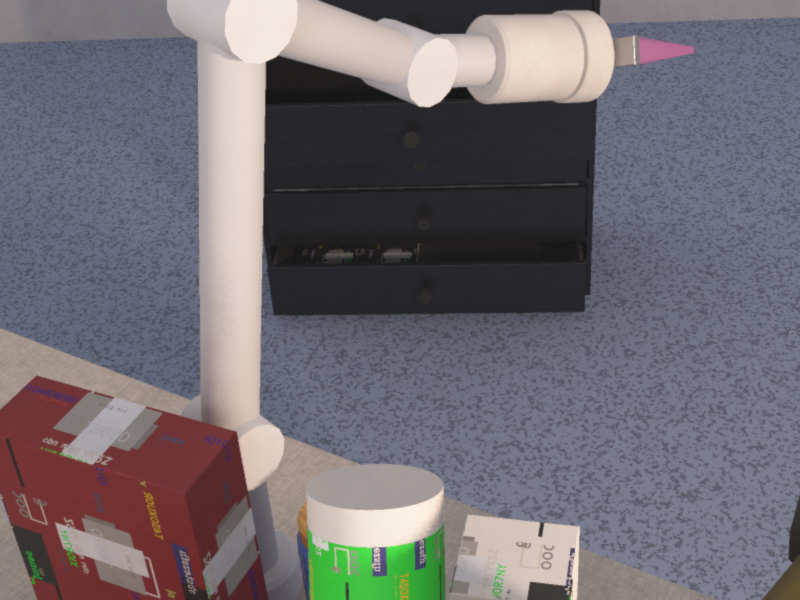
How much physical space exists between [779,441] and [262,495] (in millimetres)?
1379

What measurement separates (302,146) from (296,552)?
48.55 inches

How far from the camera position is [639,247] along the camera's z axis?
2545 mm

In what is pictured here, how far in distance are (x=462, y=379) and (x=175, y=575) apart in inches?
58.10

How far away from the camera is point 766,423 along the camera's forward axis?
2.092m

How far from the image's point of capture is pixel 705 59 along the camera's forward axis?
127.41 inches

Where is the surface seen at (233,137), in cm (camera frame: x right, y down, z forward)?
(-10.0, -9.8, 74.1)

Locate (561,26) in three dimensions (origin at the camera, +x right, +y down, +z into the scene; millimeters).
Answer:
(128, -216, 971)

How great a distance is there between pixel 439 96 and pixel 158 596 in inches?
16.33

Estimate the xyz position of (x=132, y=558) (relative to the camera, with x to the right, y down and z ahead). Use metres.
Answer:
(-0.173, 0.167, 0.794)

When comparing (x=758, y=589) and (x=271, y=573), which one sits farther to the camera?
(x=758, y=589)

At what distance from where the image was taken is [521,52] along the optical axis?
3.095ft

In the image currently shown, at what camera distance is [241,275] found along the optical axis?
0.788m

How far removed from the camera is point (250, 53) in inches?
27.92

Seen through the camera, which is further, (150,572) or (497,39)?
(497,39)

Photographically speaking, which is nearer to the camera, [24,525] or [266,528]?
[24,525]

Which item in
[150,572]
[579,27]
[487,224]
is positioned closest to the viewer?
[150,572]

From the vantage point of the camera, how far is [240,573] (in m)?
0.816

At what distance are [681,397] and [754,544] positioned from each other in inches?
13.82

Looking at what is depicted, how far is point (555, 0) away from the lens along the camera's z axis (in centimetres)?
205.8

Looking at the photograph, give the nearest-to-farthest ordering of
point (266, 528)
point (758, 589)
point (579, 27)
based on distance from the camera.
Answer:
point (266, 528), point (579, 27), point (758, 589)

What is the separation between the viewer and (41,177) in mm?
2945

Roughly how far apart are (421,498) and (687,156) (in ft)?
8.121
